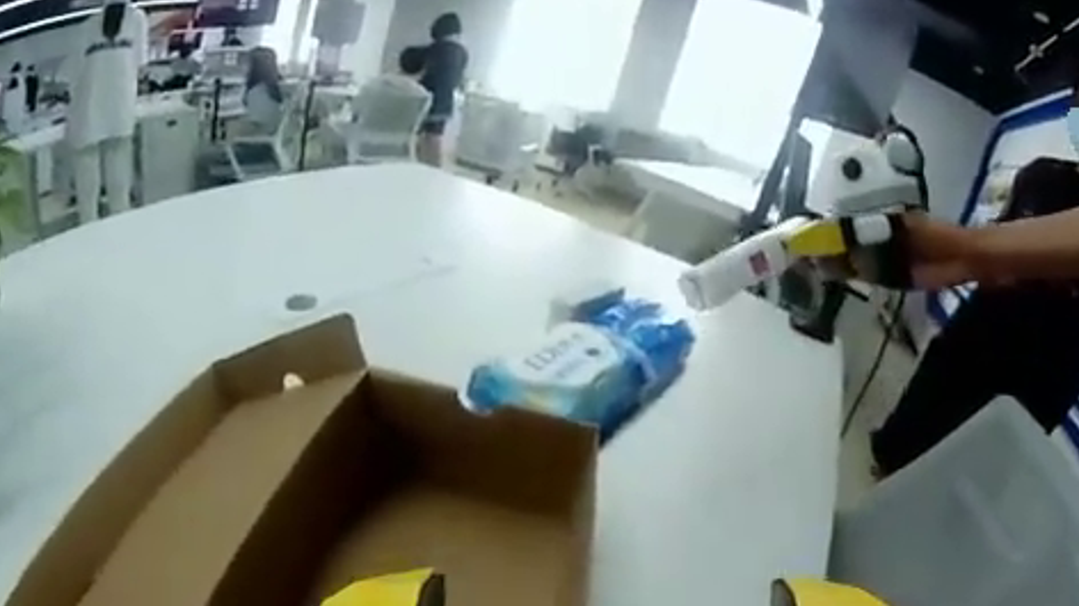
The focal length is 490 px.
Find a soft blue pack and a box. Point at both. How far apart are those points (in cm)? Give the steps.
Soft blue pack: pixel (604, 362), depth ≈ 40.9 cm
Box: pixel (298, 474), depth ≈ 21.3 cm
Offset in the image plane ≈ 17.3 cm
Depth offset = 40.9 − 21.3 = 19.6 cm
Distance = √(offset in the image plane² + depth offset²) = √(17.3² + 19.6²) = 26.1 cm
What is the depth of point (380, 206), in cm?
80.5
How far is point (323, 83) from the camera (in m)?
2.655
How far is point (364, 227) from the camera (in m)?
0.705
